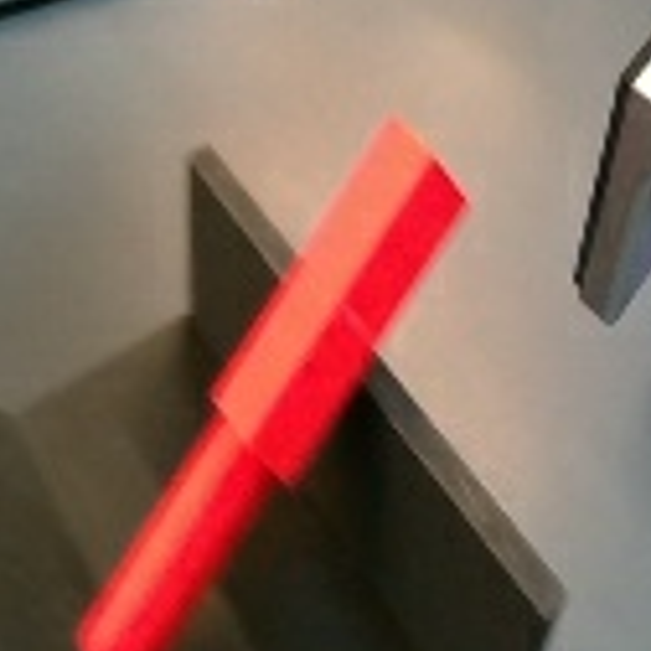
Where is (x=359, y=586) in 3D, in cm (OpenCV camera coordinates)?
(0.8, 4.6, 19.2)

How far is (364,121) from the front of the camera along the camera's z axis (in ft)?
1.000

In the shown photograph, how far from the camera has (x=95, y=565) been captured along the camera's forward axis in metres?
0.189

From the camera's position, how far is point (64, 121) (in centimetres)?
28.6

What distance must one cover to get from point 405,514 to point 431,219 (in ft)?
0.156

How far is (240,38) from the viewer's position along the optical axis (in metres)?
0.327

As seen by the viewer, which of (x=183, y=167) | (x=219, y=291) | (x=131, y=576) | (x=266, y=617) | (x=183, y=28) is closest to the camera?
(x=131, y=576)

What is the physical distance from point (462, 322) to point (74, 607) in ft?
0.429

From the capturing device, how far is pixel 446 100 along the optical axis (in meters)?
0.318

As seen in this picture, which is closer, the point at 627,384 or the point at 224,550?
the point at 224,550

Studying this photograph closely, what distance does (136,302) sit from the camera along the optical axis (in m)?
0.243

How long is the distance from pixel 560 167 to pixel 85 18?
0.192 m

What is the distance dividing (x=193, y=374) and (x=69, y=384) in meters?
0.031

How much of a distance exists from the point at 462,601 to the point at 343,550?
0.131 ft

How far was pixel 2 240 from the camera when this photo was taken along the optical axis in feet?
0.825

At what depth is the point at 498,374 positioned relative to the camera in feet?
0.794

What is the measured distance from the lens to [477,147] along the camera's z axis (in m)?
0.303

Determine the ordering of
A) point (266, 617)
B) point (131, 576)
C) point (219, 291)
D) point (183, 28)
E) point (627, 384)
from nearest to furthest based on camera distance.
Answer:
point (131, 576), point (266, 617), point (219, 291), point (627, 384), point (183, 28)

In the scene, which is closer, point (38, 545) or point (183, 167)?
point (38, 545)

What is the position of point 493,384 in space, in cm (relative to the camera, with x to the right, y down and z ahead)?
(5.0, 1.3, 24.0)

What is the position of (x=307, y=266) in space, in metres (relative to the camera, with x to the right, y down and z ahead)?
(-0.003, -0.009, 0.158)

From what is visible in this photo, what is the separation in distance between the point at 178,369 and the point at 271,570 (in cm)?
5.2

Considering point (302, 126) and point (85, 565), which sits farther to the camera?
point (302, 126)
